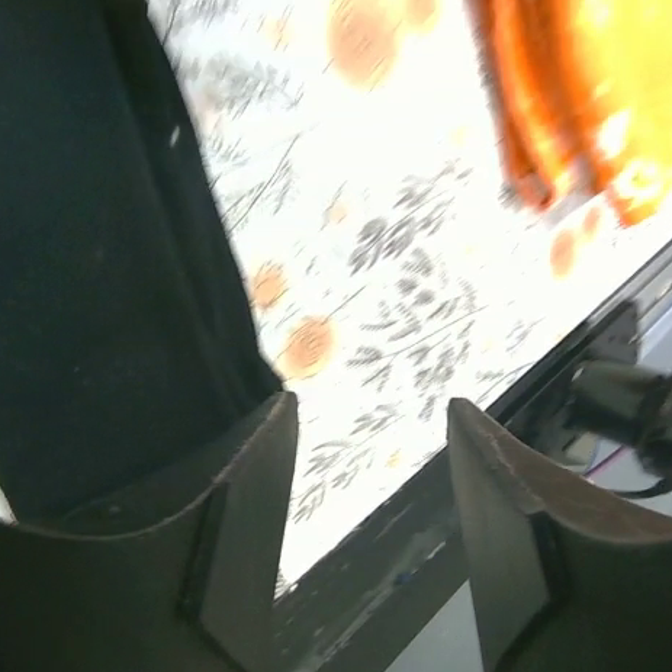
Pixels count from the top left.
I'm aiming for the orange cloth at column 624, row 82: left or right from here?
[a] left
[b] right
[b]
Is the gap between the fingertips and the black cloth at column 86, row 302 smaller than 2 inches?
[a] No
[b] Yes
[a]
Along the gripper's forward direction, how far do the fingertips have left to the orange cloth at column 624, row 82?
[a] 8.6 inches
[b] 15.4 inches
[a]
